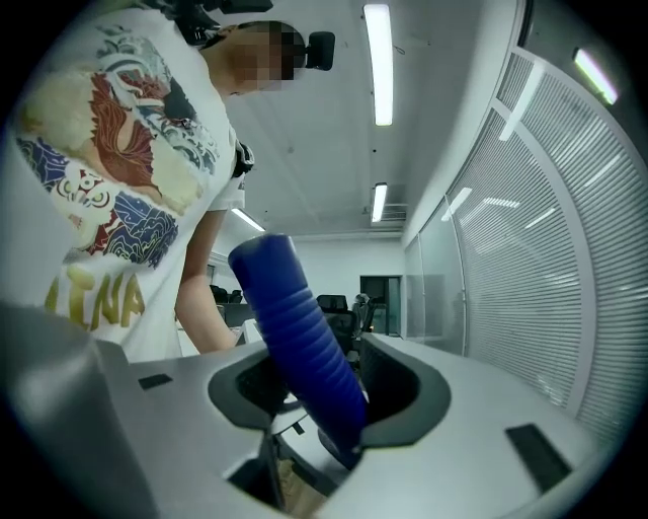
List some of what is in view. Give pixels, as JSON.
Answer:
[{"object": "white short-sleeved T-shirt", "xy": [112, 183]}]

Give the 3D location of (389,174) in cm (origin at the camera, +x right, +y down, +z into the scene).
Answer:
(142.8, -195.6, 311.4)

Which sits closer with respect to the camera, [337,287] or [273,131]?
[273,131]

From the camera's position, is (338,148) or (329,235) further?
(329,235)

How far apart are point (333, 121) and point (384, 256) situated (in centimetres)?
353.2

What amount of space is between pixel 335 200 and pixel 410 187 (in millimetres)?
2053

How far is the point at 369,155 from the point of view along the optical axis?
268.5 cm

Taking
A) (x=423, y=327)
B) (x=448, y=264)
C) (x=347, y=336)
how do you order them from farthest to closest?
(x=423, y=327) → (x=448, y=264) → (x=347, y=336)

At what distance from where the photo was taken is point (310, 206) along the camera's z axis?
4.588m

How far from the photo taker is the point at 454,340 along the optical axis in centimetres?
141.7

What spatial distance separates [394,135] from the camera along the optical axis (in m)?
2.158

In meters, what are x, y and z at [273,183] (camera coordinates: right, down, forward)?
(-1.395, -1.973, 3.619)

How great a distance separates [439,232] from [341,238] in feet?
9.407

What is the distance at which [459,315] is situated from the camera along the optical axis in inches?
56.14

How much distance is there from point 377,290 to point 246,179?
4.776m

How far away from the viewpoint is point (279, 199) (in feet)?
14.017

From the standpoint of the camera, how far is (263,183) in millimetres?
3620

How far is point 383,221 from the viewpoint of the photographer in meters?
4.251
